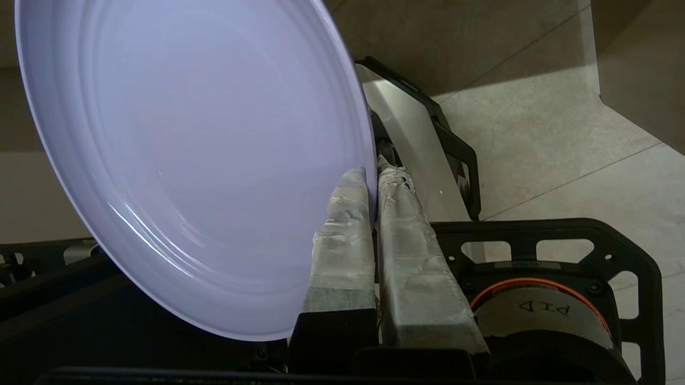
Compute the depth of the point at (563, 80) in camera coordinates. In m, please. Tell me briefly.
Seen from the camera, the point at (563, 80) lies at a depth of 0.748m.

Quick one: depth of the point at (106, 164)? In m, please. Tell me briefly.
From the viewpoint of this photo, the point at (106, 164) is 0.200m away.

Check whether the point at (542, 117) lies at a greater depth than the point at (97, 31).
yes

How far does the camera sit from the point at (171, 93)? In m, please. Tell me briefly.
The point at (171, 93) has a depth from the camera of 0.175m.

